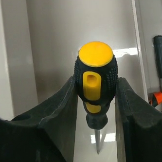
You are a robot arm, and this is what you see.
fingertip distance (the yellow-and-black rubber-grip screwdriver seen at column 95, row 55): 4 cm
